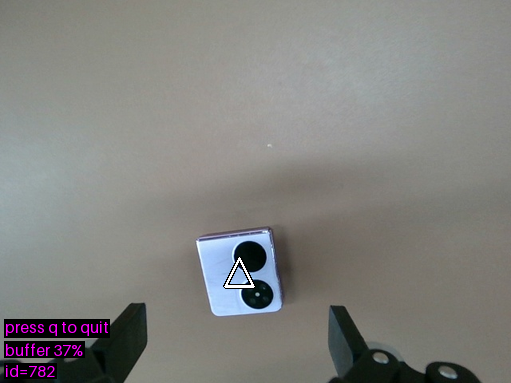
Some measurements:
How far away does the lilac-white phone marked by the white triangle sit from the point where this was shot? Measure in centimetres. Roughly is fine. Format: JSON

{"value_cm": 30}

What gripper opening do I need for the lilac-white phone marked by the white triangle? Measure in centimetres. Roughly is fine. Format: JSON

{"value_cm": 7}

